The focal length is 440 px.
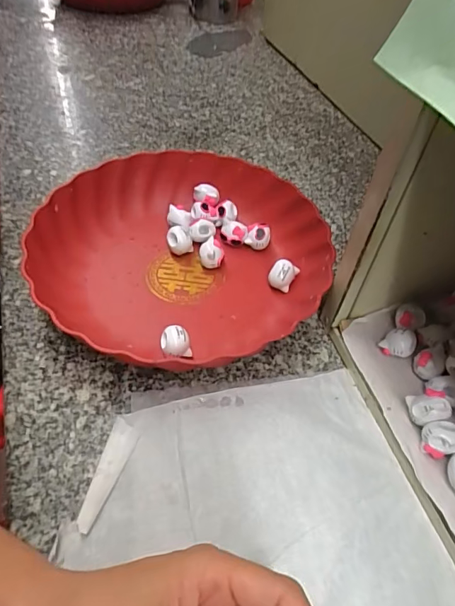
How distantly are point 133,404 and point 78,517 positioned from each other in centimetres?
7.9

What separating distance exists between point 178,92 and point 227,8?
284 millimetres

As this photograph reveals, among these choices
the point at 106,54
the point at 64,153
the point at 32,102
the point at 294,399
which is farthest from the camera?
the point at 106,54

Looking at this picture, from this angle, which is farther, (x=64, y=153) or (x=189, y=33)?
(x=189, y=33)

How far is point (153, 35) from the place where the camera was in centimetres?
78.1

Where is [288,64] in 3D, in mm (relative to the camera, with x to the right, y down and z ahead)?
(98, -381, 706)

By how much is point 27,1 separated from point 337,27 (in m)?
0.655

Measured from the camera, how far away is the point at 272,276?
379 mm

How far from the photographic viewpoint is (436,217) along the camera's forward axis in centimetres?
27.4

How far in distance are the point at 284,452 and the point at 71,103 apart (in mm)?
537

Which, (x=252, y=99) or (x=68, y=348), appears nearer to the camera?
(x=68, y=348)

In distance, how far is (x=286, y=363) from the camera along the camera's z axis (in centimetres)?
34.0

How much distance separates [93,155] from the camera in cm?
52.2

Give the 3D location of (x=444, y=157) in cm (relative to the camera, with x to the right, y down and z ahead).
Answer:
(11.7, -7.8, 23.5)

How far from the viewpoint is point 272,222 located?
421mm

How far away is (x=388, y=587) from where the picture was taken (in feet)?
0.793

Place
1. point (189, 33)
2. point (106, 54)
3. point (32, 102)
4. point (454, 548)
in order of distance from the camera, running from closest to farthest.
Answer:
point (454, 548) → point (32, 102) → point (106, 54) → point (189, 33)

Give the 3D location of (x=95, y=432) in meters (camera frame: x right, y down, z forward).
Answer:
(-0.089, 0.088, 0.296)

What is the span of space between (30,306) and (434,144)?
317 millimetres

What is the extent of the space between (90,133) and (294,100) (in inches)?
11.32

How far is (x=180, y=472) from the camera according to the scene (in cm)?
27.2

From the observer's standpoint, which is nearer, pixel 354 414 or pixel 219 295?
pixel 354 414

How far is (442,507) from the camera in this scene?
256mm
